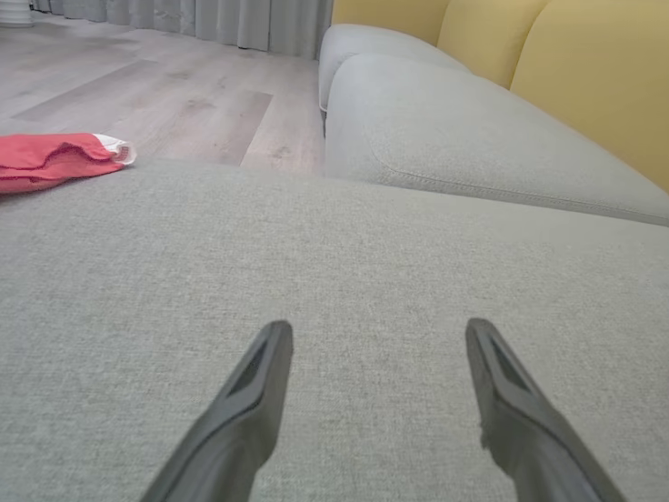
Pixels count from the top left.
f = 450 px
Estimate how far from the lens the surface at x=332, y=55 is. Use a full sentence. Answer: From where the picture was taken, the surface at x=332, y=55 is about 182.7 centimetres away.
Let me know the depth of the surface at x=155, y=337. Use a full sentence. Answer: The surface at x=155, y=337 is at a depth of 20.6 centimetres.
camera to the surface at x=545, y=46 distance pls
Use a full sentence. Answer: Looking through the camera, the surface at x=545, y=46 is about 137.2 centimetres away.
